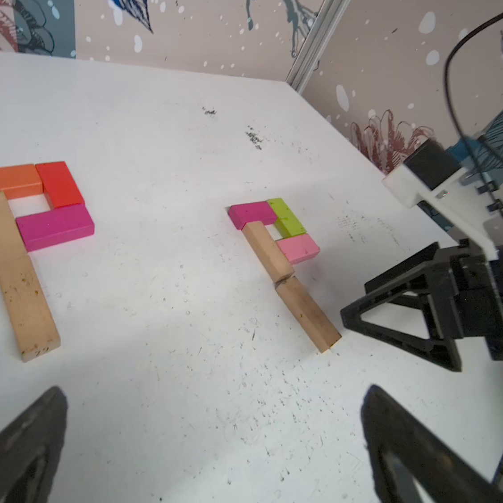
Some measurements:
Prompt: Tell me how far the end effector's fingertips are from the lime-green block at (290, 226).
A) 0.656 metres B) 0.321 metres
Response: B

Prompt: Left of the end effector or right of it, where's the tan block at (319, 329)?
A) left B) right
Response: B

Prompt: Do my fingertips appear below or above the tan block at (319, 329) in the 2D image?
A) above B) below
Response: B

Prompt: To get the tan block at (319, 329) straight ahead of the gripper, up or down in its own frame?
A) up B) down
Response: B

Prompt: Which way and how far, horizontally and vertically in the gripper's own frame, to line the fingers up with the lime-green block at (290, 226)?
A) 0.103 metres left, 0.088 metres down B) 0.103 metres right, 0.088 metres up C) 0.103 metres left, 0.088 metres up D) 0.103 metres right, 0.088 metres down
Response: D

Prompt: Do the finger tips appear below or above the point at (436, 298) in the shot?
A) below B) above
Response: A

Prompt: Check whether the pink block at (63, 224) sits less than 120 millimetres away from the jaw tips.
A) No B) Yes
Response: A

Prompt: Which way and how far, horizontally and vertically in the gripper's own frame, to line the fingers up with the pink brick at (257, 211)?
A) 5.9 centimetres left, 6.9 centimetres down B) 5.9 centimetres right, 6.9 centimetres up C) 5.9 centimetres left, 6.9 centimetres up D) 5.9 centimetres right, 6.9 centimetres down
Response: D

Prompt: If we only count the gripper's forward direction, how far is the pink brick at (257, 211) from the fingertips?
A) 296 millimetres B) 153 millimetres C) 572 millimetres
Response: A

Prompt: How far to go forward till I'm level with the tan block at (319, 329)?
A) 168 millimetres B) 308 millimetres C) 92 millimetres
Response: A

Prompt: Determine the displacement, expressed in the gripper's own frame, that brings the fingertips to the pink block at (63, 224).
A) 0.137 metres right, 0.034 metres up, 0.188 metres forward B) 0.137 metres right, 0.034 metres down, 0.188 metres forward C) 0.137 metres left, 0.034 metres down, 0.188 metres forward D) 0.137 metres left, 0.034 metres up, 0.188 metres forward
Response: C

